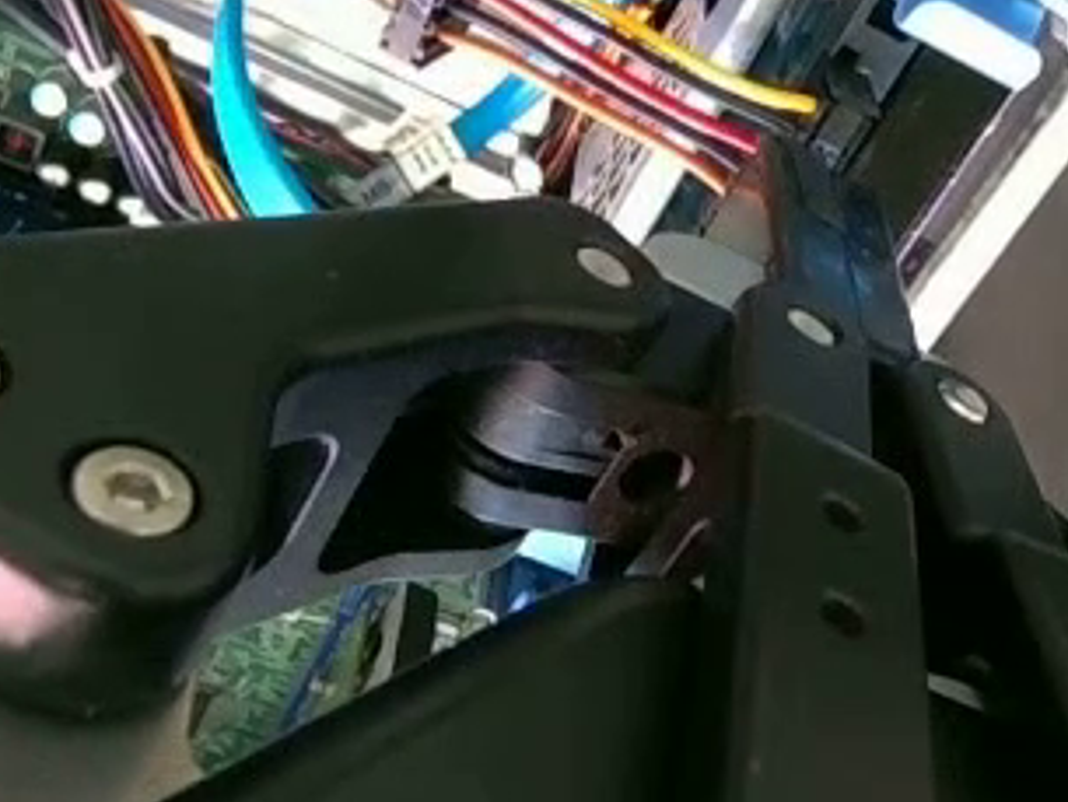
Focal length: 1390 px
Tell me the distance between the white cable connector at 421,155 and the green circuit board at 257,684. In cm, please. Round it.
20

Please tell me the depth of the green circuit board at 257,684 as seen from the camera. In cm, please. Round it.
40

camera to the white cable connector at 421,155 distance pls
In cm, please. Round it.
28

